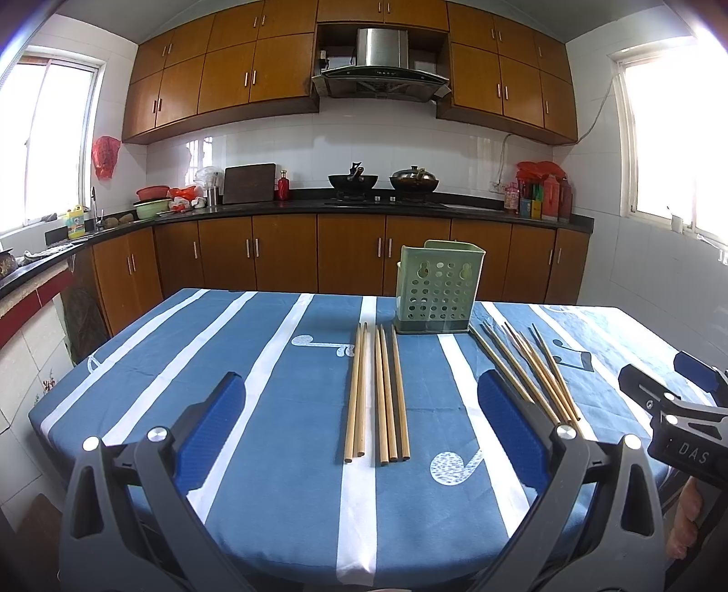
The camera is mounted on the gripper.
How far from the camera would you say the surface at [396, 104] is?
66 in
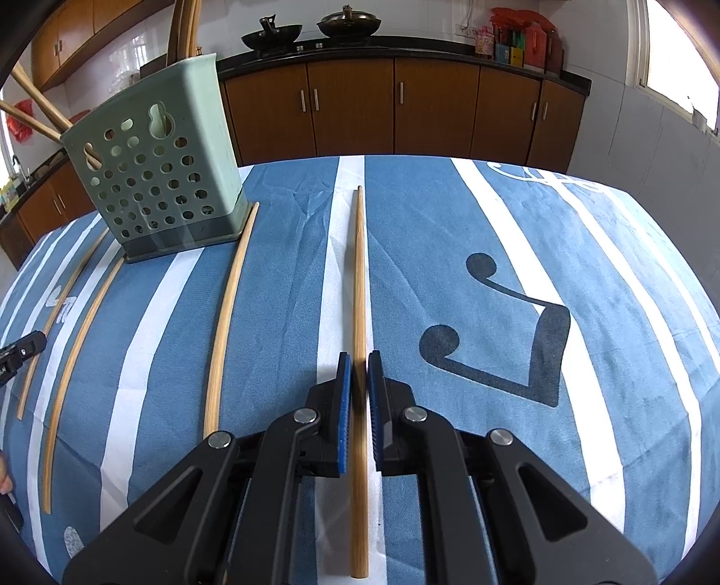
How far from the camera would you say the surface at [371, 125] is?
43 in
